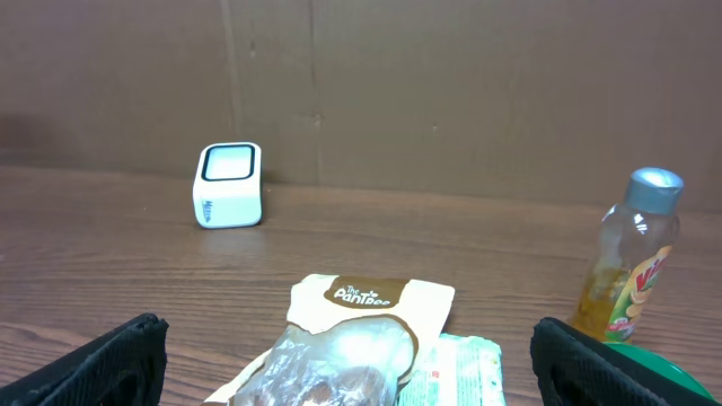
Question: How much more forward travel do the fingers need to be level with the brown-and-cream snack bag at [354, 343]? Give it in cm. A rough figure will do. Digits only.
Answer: 13

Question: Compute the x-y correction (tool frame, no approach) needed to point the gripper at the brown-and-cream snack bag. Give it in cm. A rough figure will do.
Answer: 0 to the left, 14 down

